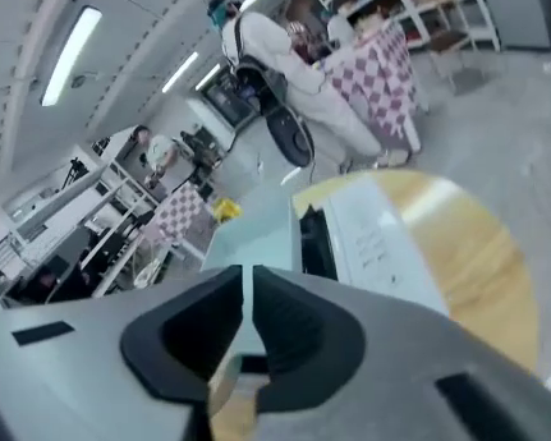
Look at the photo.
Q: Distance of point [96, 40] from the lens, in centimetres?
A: Close to 105.2 centimetres.
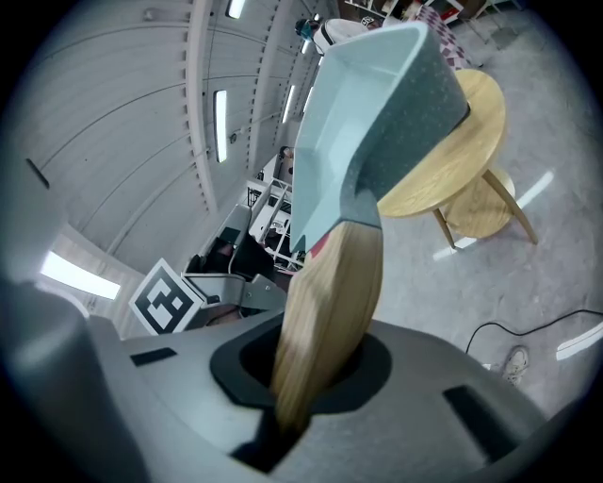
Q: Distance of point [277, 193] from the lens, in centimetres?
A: Close to 407.9 centimetres.
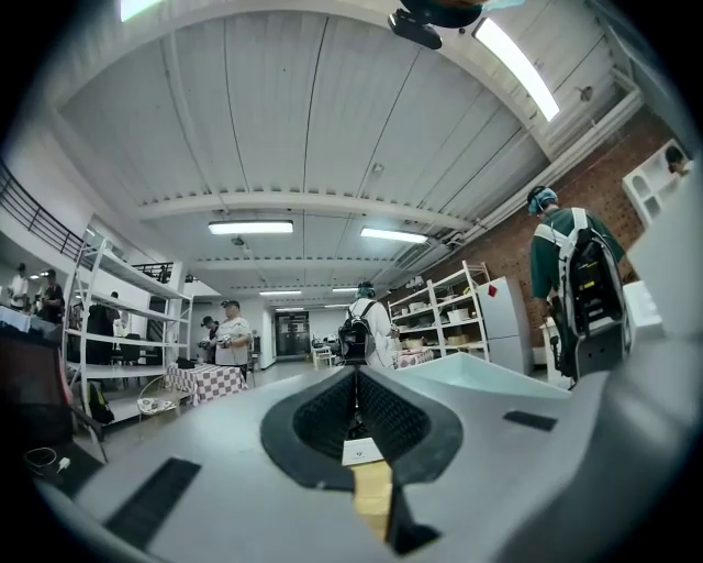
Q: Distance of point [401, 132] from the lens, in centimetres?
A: Close to 139.2 centimetres.
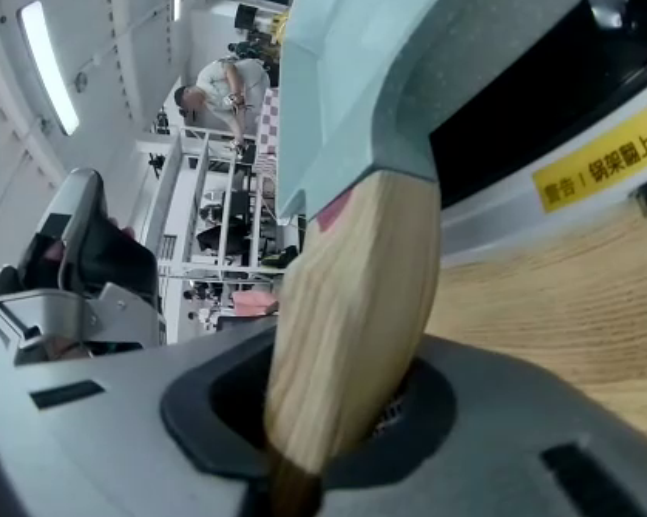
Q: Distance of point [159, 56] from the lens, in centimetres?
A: Close to 277.3 centimetres.
